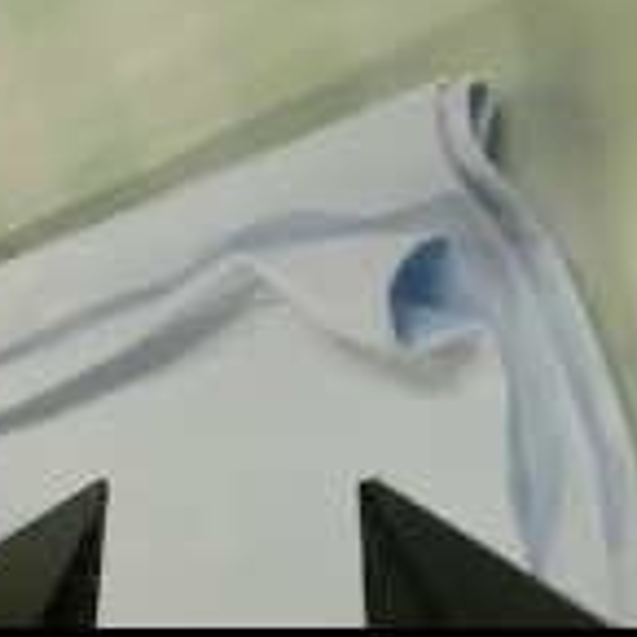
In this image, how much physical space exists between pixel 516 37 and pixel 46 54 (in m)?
0.15

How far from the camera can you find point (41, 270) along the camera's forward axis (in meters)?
0.33

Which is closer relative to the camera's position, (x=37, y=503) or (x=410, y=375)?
(x=410, y=375)

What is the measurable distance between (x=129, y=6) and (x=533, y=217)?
12.5 centimetres

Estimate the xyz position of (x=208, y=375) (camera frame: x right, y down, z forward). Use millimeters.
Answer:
(-32, 17, 296)

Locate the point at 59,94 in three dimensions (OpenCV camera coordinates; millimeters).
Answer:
(-78, -68, 297)

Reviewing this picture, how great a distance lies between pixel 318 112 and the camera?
0.24 m

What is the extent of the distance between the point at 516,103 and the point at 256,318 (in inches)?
3.84

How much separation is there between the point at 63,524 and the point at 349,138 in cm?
11.5

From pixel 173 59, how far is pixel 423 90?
77 millimetres

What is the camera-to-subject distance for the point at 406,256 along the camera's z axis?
23.6cm

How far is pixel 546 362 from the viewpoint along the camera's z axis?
0.731ft

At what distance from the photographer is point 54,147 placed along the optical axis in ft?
1.01

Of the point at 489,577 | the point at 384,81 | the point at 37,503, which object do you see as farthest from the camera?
the point at 37,503

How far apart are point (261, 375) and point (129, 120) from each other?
0.266 feet

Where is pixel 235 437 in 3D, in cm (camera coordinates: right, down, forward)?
(-2.5, 3.5, 29.7)

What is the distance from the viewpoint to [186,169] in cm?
27.4

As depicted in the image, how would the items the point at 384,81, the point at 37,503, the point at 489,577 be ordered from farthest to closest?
the point at 37,503 → the point at 384,81 → the point at 489,577

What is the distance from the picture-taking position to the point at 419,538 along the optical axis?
16.7 cm

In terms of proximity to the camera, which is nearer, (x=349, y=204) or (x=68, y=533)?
(x=68, y=533)

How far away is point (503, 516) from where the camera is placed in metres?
0.24

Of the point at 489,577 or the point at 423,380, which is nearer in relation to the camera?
the point at 489,577

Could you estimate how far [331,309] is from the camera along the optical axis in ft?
0.83
